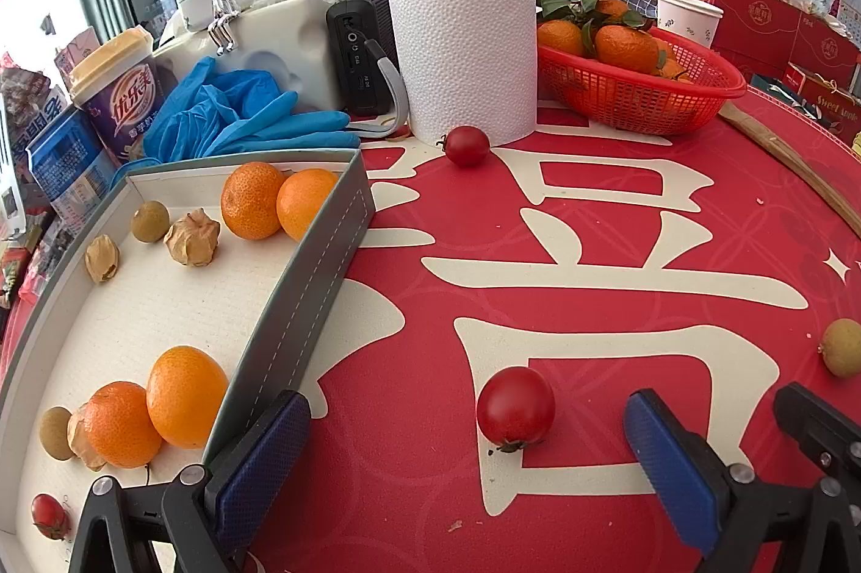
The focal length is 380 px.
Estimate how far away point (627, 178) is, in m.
0.181
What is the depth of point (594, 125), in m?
0.216
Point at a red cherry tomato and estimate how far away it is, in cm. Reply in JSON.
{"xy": [515, 409], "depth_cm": 9.5}
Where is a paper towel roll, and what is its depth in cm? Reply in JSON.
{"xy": [470, 55], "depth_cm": 15.7}
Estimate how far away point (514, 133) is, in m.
0.201
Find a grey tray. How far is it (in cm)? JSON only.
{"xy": [329, 250], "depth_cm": 13.3}
